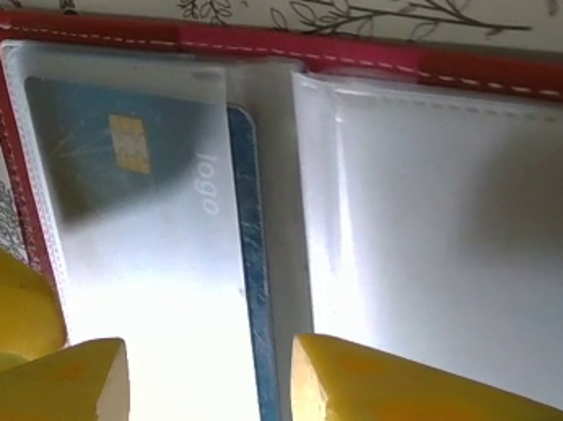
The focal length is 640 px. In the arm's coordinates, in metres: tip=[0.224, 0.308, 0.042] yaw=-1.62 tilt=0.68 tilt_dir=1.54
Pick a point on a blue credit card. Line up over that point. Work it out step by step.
Blue credit card: pixel (240, 124)
Where the gripper would land: (298, 279)
Gap right in the image ≈ -0.010 m
Gap up in the image ≈ 0.029 m
Image right, in the arm's axes = (cos(yaw), sin(yaw)) = (cos(-1.62), sin(-1.62)) = (-0.049, -0.999)
Image up, in the arm's axes = (-sin(yaw), cos(yaw)) = (0.999, -0.049)
Move = gap right * image right + gap up * image up = -0.010 * (-0.049, -0.999) + 0.029 * (0.999, -0.049) = (0.029, 0.009) m
Target = tip + move = (0.224, 0.308) + (0.029, 0.009) = (0.253, 0.317) m
Distance to move = sqrt(0.029^2 + 0.009^2) = 0.030 m
Lined up before moving (within 0.02 m)? 0.030 >= 0.02, so no
